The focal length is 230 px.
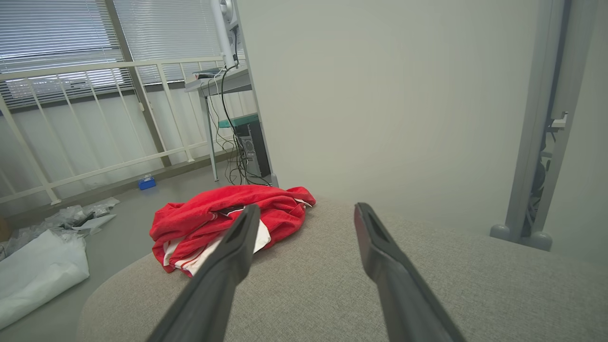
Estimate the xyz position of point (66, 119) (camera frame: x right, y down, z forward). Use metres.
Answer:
(-1.907, -0.560, 1.814)

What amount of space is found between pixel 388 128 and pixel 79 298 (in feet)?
5.146

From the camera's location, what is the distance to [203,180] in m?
2.205

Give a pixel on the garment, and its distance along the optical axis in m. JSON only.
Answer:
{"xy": [214, 216], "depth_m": 0.338}

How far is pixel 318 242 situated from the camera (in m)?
0.366

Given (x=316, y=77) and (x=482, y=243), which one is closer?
(x=482, y=243)

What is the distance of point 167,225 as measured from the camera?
338 millimetres

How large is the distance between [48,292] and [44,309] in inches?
4.17

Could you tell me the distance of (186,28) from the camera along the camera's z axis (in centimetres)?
210.6

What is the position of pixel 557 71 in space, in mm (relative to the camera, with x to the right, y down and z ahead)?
(451, -210, 391)

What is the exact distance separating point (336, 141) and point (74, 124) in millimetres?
2273

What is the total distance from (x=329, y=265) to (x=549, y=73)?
519 mm

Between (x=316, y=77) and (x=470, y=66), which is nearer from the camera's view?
(x=470, y=66)

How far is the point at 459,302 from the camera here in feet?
0.743

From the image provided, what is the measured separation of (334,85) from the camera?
0.738 metres

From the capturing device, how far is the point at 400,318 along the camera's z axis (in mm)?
61

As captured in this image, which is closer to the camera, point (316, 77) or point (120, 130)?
point (316, 77)

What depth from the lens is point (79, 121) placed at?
1.869m
